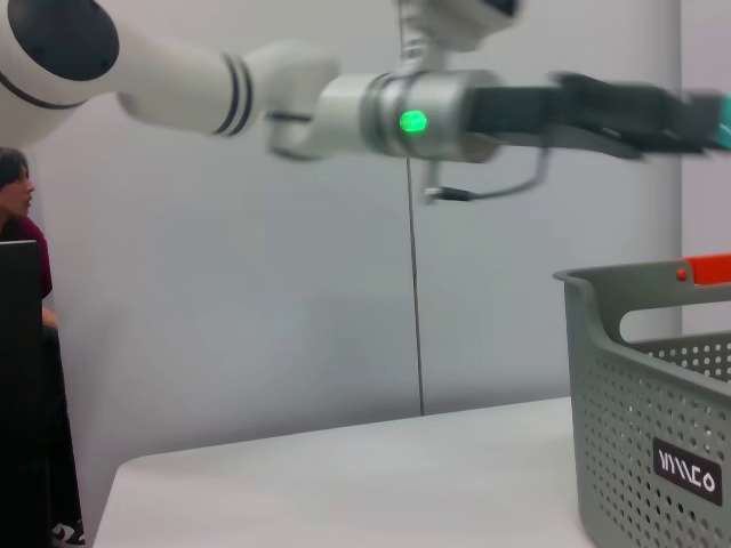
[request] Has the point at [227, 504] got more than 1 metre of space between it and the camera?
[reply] nope
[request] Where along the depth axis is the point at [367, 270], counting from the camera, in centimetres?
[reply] 82.2 centimetres
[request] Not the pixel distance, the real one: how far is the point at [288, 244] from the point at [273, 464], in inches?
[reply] 9.7 inches
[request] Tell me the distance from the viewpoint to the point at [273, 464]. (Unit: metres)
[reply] 0.693 metres
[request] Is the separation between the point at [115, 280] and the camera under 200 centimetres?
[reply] yep
